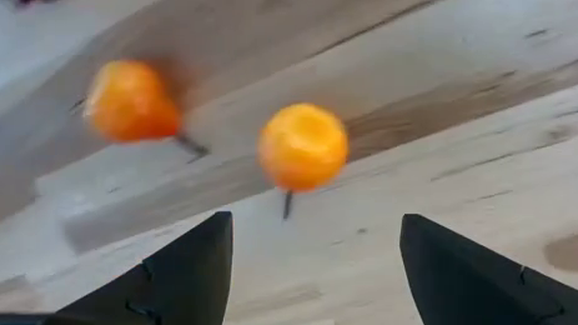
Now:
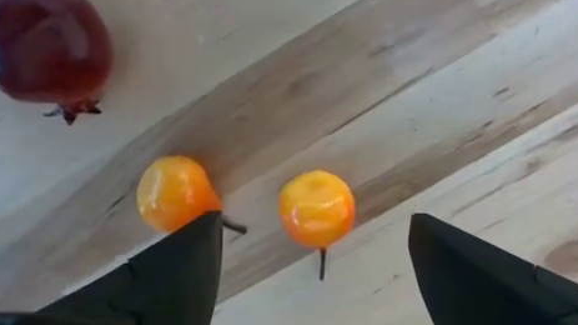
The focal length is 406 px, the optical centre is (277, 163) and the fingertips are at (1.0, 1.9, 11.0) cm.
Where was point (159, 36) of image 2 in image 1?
out of view
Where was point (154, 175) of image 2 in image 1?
[103, 77]
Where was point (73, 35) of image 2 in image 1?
out of view
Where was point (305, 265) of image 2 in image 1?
[268, 199]
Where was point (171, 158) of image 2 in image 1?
[124, 62]
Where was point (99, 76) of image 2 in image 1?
out of view
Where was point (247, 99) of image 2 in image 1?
[221, 2]
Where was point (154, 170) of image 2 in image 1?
[103, 74]
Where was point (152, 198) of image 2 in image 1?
[98, 101]
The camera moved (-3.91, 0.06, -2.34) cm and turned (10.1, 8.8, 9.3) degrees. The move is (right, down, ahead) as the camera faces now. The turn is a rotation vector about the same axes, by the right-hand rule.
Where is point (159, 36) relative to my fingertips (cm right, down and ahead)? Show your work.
Match in image 1: out of view, so can't triangulate
Estimated depth ≈ 17.5 cm
Right of the camera = (x - centre x) × depth / focal length = (159 - 277) × 17.5 / 406 = -5.1 cm
Down from the camera = (y - centre y) × depth / focal length = (36 - 163) × 17.5 / 406 = -5.5 cm
Offset = (right, down, depth) - fingertips = (-5.1, -5.5, 17.5) - (1.0, 1.9, 11.0) = (-6.1, -7.4, 6.5) cm
Would the fingertips close on that exact spot? no
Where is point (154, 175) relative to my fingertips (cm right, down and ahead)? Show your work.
Match in image 1: (103, 77)
Lens distortion: small
Corrected for the turn = (103, 77) rotated by (-10.1, -8.8, -9.3) degrees = (20, 182)
Disparity in x = 20 - 154 = -134 px
Pixels from centre = 20 - 277 = -257 px
Depth = (focal length × move right - pixels from centre × move ahead) / disparity = (406 × (-3.91) - (-257) × (-2.34)) / (-134) = (-1587.46 - 601.38) / (-134) = -2188.84 / (-134) = 16.3 cm
Right of the camera = (x - centre x) × depth / focal length = (154 - 277) × 16.3 / 406 = -4.9 cm
Down from the camera = (y - centre y) × depth / focal length = (175 - 163) × 16.3 / 406 = 0.5 cm
Offset = (right, down, depth) - fingertips = (-4.9, 0.5, 16.3) - (1.0, 1.9, 11.0) = (-5.9, -1.4, 5.3) cm
Would the fingertips close on that exact spot? no
